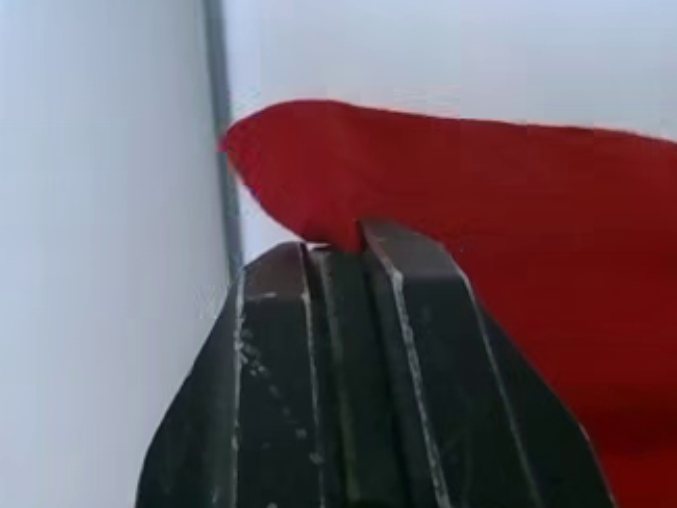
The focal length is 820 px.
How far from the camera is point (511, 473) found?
6.2 centimetres

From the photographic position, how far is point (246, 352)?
6.7 centimetres

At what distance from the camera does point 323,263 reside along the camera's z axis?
0.266 ft

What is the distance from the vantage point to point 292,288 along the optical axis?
0.075 m

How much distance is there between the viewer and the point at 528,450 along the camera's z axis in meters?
0.063

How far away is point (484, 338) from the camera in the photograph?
0.071m

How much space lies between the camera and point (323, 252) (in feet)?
0.274

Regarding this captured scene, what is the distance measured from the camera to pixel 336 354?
69 millimetres

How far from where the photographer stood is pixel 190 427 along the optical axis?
6.3cm
